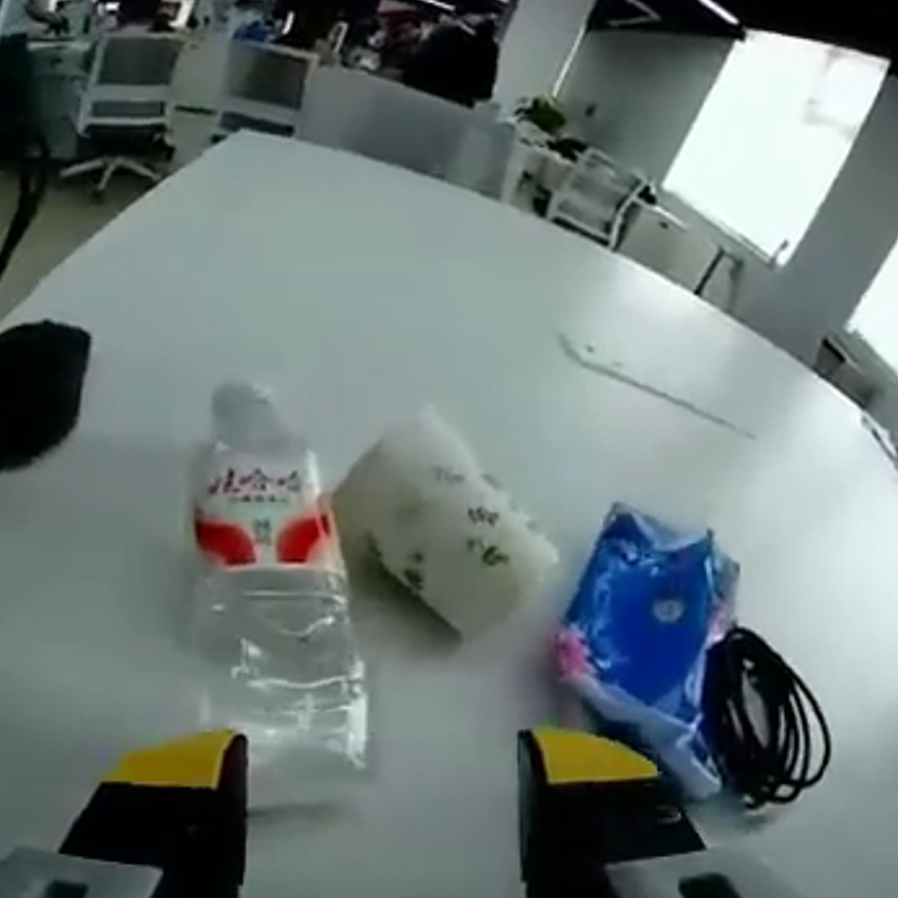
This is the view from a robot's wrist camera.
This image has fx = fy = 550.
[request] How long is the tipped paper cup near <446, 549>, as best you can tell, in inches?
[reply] 3.3 in.
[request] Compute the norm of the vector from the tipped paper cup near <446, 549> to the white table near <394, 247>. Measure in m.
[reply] 0.445 m.
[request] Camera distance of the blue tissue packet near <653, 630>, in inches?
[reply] 9.2 in.
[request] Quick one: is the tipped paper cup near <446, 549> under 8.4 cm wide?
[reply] Yes.
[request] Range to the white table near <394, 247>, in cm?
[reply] 53.9 cm.
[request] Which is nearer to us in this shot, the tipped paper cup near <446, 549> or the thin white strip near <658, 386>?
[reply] The tipped paper cup.
